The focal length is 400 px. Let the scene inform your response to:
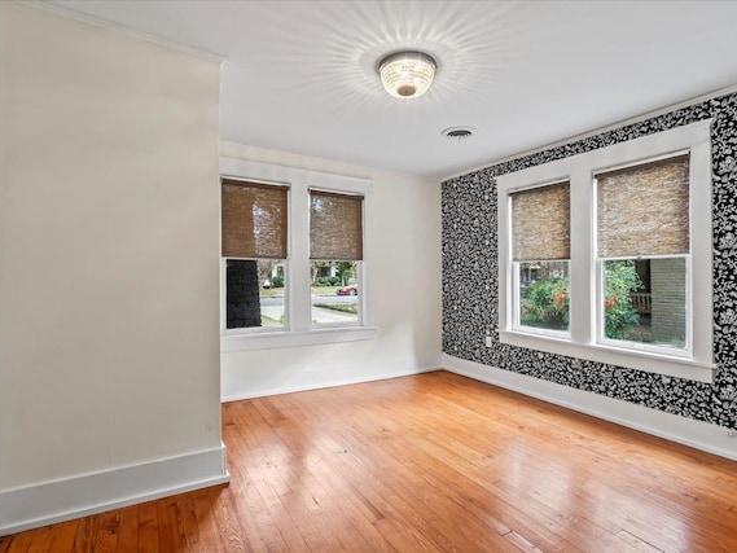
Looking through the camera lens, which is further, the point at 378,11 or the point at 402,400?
the point at 402,400

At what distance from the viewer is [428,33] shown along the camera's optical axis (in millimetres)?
2235

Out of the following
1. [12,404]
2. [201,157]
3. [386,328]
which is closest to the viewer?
[12,404]

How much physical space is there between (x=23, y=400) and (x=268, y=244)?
8.59 ft

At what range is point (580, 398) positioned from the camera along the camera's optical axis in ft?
12.5

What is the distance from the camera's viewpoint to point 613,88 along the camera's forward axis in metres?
2.89

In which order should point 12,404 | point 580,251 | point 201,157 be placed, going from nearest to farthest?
point 12,404, point 201,157, point 580,251

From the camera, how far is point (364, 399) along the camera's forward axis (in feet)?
13.7

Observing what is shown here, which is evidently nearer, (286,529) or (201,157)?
(286,529)

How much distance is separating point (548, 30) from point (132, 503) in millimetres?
3484

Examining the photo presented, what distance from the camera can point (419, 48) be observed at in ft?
7.82

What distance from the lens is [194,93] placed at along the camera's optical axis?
7.93 ft

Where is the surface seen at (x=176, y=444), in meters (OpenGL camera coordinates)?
(-1.13, -0.99, -2.33)

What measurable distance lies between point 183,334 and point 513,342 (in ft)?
11.4

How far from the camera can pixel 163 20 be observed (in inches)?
83.0

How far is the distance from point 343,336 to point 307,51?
10.3ft

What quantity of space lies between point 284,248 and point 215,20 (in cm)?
254

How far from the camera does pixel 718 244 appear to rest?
2917 millimetres

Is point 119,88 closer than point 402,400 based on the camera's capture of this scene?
Yes

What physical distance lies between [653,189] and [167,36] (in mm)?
3708

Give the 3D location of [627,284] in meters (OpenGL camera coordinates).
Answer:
(2.30, -0.07, -3.57)

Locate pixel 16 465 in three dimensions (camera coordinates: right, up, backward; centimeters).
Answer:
(-175, -94, -195)

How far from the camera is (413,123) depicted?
11.6 feet
